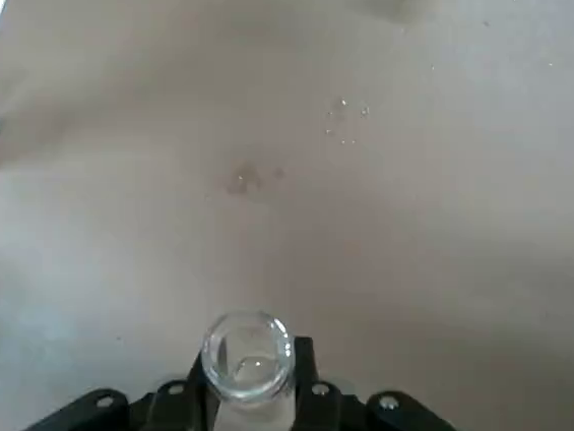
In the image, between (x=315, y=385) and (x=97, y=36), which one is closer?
(x=315, y=385)

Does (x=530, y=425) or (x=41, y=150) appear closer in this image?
(x=530, y=425)

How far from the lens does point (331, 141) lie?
33.2 cm

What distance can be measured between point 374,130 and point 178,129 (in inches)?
6.69

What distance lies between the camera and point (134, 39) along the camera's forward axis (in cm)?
36.8

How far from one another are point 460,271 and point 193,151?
24.2 cm

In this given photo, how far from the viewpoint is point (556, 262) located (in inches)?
11.74

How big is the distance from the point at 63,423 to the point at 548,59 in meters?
0.387

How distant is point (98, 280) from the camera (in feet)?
1.124

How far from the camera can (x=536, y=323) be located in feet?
0.965

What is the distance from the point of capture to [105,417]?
0.313 feet

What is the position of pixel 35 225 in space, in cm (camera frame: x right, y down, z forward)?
(-23.2, 0.9, 35.7)

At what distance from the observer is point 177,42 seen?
0.362 m

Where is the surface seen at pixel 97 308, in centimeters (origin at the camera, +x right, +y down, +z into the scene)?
(-16.7, 8.2, 33.9)

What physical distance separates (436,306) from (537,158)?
0.140 m

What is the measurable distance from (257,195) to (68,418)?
0.825ft

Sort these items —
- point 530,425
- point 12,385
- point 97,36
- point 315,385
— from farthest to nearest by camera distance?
point 97,36
point 12,385
point 530,425
point 315,385

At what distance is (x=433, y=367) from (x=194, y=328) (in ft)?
0.634

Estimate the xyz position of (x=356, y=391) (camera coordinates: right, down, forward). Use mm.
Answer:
(54, 138, 304)

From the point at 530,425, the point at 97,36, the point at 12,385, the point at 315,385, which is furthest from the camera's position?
the point at 97,36

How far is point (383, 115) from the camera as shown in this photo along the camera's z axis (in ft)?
1.080

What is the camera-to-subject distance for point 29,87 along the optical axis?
37.6 centimetres

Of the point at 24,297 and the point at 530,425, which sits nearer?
the point at 530,425
